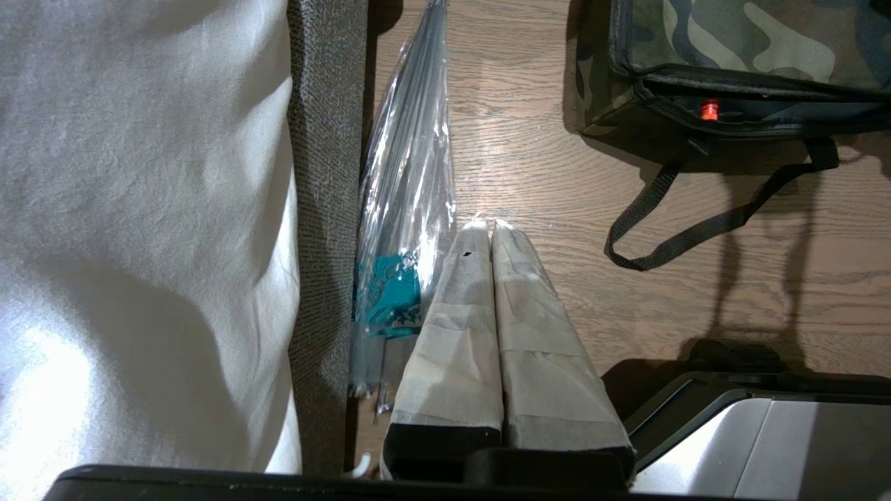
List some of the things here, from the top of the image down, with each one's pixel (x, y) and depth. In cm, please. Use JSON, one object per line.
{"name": "camouflage bag", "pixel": [699, 72], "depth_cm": 43.0}
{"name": "red cap", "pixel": [709, 110], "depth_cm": 44.0}
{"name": "clear plastic packet", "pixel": [407, 227], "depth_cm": 55.4}
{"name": "white bed sheet", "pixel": [149, 279], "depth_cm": 16.5}

